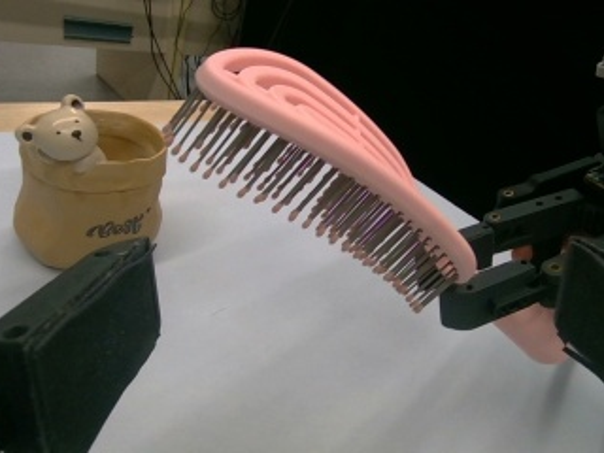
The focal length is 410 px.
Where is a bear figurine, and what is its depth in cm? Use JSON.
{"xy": [61, 136], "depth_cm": 19.8}
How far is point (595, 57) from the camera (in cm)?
93.4
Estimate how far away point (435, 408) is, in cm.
26.0
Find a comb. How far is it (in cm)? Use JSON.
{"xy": [242, 114], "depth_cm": 10.3}
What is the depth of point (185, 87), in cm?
163.9
